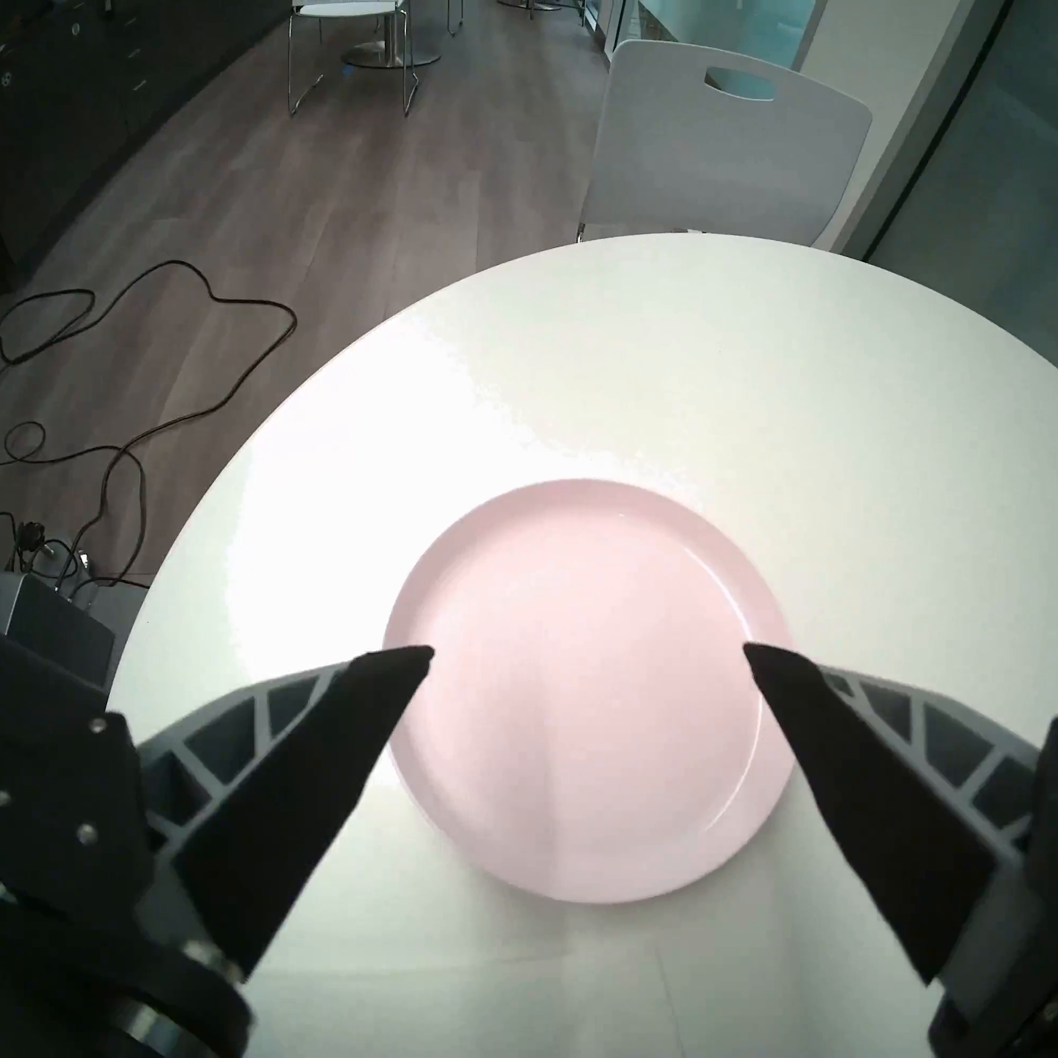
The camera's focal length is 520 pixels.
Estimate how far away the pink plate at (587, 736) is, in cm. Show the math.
True size: about 19.6 cm
Edges: (582, 479), (594, 902)
Size in pixels = sqrt((594 - 582)^2 + (902 - 479)^2) = 423 px
Distance = focal length * true size / size in pixels = 520 * 19.6 / 423 = 24.1 cm
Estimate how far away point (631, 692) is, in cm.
23.7
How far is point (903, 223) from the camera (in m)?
0.959
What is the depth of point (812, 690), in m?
0.089
